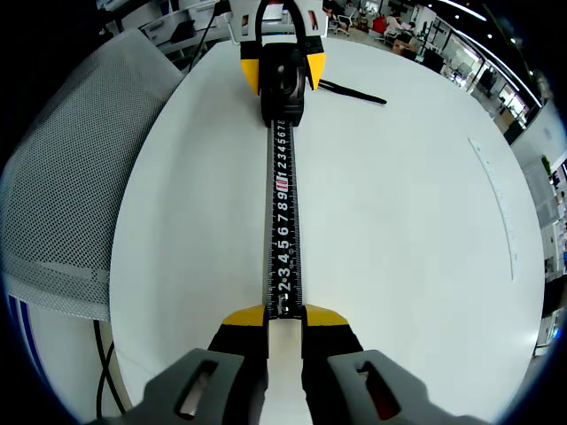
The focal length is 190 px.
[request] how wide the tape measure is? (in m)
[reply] 0.022
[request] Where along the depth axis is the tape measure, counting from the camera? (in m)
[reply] 0.117
